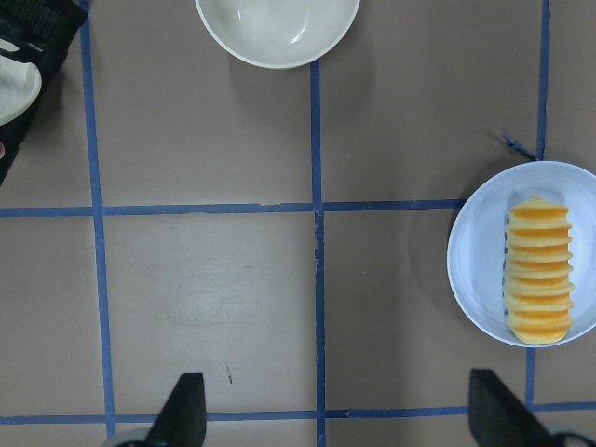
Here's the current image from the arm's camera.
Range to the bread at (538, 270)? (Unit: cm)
Depth: 43.6 centimeters.
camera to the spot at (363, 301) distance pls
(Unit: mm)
Roughly 484 millimeters.
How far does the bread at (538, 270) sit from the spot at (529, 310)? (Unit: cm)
Estimated: 4.3 centimeters.
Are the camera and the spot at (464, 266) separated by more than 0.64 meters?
nope
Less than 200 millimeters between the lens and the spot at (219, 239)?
nope
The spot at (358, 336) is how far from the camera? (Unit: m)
0.488 meters.
